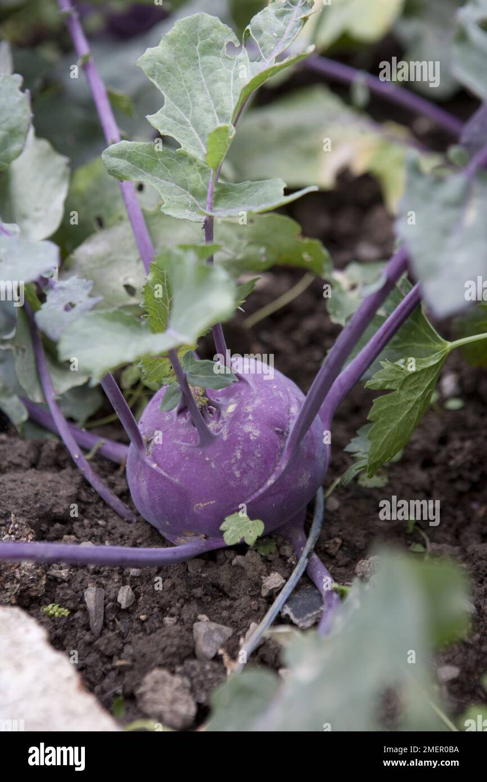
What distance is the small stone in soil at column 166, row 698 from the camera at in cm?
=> 41.0
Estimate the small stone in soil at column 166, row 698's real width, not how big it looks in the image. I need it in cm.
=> 2.4
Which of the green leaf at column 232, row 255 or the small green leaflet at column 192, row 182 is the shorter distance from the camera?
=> small green leaflet
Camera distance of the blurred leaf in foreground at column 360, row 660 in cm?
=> 32.3
